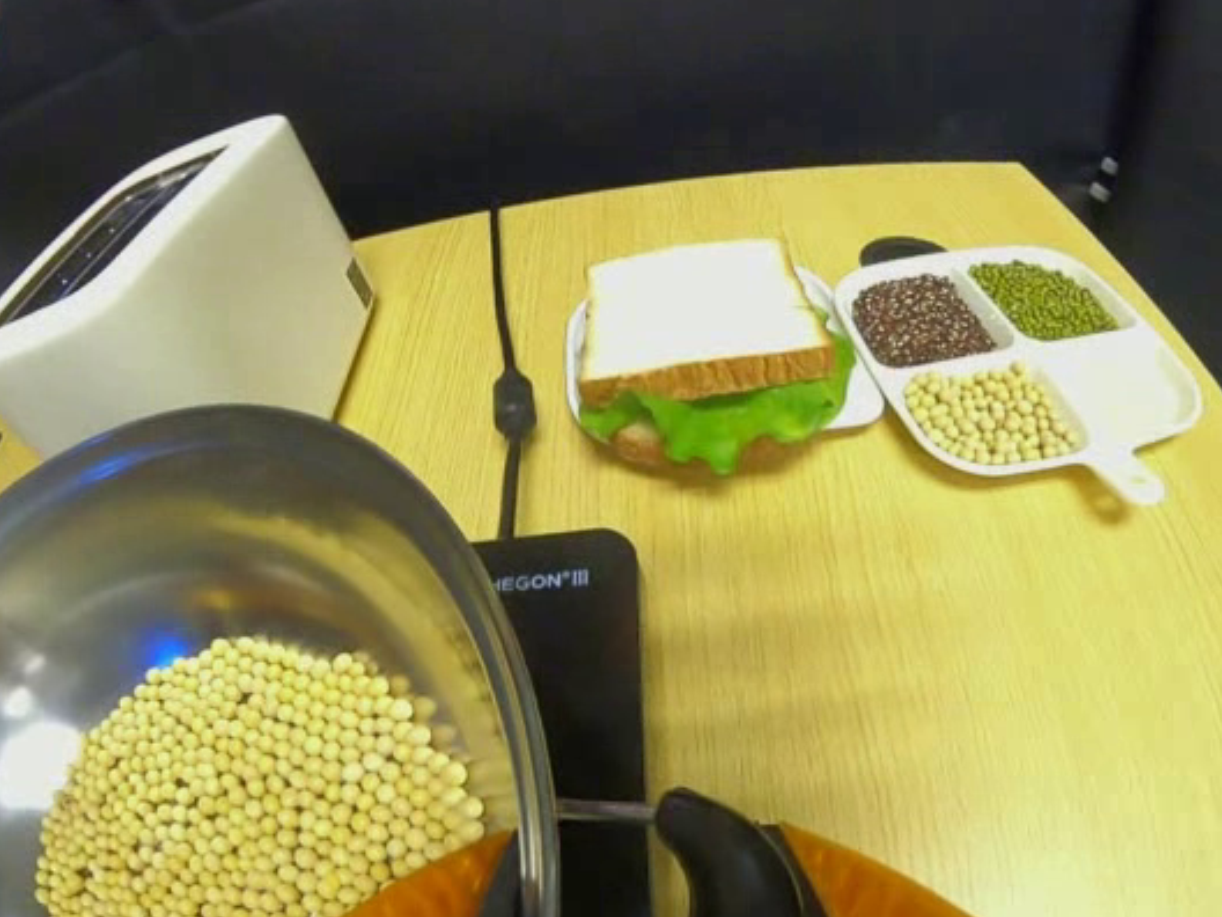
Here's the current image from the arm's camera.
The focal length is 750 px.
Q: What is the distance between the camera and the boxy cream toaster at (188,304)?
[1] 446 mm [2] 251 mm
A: 2
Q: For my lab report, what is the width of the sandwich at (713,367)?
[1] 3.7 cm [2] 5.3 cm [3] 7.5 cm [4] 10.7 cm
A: 4
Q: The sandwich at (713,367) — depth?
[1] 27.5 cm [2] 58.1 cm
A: 1
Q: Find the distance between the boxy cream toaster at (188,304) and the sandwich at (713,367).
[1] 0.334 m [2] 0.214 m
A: 2
